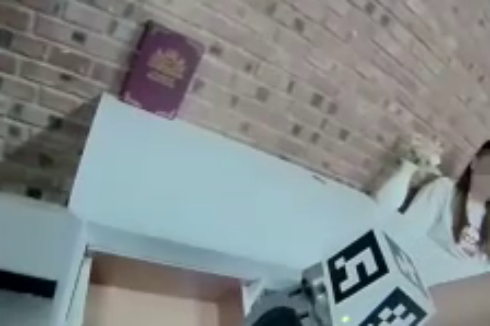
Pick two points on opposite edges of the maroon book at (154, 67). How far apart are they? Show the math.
Physical size ~ 15.4 cm
Opposite edges: (130, 58), (188, 82)
Size in pixels = sqrt((188 - 130)**2 + (82 - 58)**2) = 63 px
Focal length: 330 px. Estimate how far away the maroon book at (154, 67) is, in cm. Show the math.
Depth = focal length * physical size / size in pixels = 330 * 15.4 / 63 = 80.7 cm
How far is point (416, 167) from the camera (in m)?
1.082
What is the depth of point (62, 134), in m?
0.805
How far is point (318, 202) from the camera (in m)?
0.813
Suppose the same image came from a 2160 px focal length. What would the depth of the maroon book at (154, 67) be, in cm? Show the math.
Depth = focal length * physical size / size in pixels = 2160 * 15.4 / 63 = 528.0 cm
